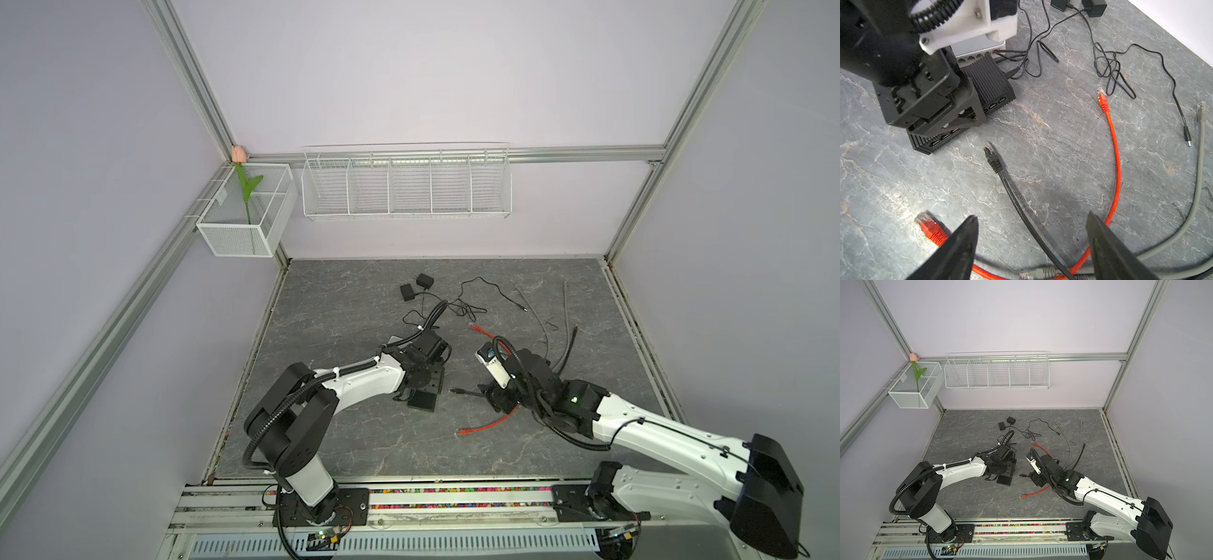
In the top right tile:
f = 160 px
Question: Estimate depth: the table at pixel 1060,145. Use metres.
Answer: It's roughly 0.251 metres from the lens.

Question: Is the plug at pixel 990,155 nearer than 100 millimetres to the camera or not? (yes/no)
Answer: no

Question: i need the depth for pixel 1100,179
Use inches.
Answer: Its depth is about 9.6 inches.

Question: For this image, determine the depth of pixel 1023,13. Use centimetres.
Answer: Estimated at 32.6 centimetres.

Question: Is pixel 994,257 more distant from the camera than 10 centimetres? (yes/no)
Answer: yes

